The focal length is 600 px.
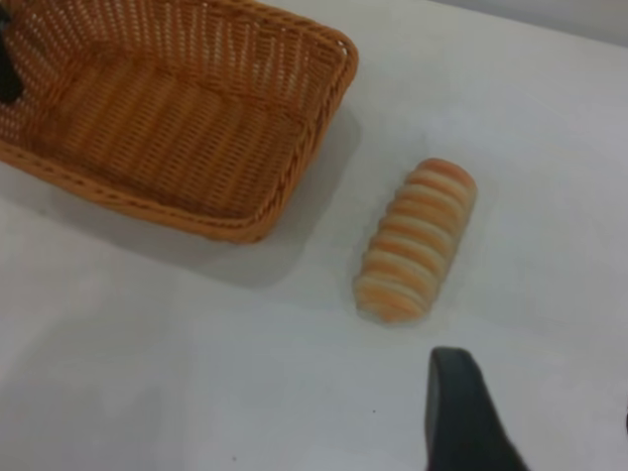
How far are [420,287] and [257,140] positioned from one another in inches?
8.07

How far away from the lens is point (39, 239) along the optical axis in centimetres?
51.0

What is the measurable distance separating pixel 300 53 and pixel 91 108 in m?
0.208

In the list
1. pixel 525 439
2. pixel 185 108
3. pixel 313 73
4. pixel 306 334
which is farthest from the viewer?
pixel 185 108

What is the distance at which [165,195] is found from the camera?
0.519 meters

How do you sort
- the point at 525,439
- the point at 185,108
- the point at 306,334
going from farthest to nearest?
1. the point at 185,108
2. the point at 306,334
3. the point at 525,439

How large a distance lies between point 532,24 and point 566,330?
330 millimetres

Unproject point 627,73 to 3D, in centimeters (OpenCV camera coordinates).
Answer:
(29.4, -15.2, 57.4)

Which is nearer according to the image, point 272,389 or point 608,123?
point 272,389

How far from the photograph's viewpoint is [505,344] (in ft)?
1.485

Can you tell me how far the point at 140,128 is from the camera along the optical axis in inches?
21.75

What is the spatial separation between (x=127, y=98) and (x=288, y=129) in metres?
0.156

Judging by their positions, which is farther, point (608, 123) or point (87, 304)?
point (608, 123)

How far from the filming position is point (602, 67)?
57.8 centimetres

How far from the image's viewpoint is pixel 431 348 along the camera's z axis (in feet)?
1.486

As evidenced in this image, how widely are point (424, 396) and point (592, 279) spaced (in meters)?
0.165

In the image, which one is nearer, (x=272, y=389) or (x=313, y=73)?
(x=272, y=389)

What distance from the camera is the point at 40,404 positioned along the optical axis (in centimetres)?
44.4

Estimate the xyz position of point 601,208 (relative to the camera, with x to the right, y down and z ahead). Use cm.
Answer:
(23.8, -2.2, 50.6)

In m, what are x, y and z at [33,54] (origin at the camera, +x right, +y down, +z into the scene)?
(-0.247, -0.160, 0.535)

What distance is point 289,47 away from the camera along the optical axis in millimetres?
499

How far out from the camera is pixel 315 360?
1.482ft

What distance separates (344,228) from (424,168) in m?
0.082
